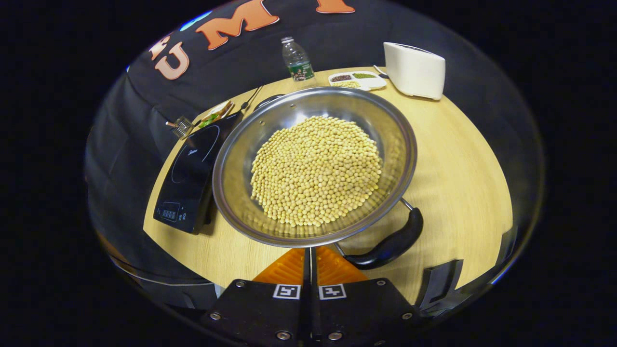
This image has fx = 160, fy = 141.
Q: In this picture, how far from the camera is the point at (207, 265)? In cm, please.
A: I'd say 18.3 cm.
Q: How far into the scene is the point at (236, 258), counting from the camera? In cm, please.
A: Somewhere near 18.4 cm.
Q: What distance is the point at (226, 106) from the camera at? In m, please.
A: Depth: 0.479 m.
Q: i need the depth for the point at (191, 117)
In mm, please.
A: It's 718 mm away.
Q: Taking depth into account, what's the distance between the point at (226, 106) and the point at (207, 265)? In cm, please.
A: Straight line: 59.0 cm.
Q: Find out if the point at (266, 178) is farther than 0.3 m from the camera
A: no
